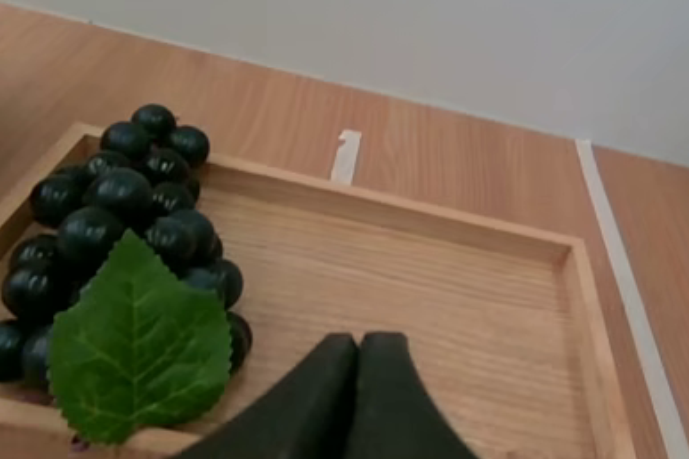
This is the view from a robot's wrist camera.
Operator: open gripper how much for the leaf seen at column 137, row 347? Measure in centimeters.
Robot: About 5.4 centimeters, judging by the image.
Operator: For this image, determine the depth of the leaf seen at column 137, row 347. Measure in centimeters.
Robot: 20.9 centimeters.
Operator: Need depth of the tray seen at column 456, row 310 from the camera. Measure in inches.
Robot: Depth: 12.5 inches.
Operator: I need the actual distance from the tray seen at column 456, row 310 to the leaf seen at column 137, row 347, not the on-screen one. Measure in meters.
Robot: Roughly 0.148 meters in a straight line.
